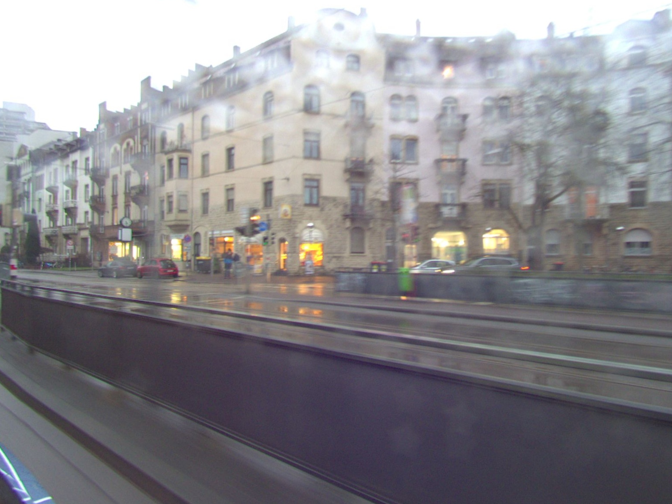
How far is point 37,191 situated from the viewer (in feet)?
237

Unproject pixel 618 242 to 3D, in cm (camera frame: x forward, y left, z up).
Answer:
(3214, -2147, 69)

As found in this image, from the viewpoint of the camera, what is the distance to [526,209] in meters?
33.7

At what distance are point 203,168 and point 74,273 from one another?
19.0m

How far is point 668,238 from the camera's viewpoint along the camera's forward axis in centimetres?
3094

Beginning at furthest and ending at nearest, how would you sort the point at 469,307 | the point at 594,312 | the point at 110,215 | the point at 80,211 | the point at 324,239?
1. the point at 80,211
2. the point at 110,215
3. the point at 324,239
4. the point at 469,307
5. the point at 594,312

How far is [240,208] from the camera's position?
35875mm

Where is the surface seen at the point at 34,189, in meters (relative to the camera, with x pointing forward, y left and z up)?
(73.09, 49.95, 10.10)

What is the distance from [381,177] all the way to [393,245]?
628cm

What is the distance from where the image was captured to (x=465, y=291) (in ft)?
39.5

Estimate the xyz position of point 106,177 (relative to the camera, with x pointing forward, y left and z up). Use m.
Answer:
(53.84, 28.10, 8.84)

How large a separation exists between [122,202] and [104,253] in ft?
25.2

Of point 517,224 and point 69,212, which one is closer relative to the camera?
point 517,224

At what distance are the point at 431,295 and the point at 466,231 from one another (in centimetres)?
2296

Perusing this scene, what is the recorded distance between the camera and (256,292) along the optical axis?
1908 centimetres

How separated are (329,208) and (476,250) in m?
12.1

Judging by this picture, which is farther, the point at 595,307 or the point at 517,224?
the point at 517,224

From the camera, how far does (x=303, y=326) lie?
31704mm

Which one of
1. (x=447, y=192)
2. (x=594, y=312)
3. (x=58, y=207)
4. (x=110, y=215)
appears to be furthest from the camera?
(x=58, y=207)

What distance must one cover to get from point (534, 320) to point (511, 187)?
27565 millimetres

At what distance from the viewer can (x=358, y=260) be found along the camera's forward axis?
33132 mm

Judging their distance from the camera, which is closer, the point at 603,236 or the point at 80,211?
the point at 603,236

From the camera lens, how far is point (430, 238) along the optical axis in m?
34.2
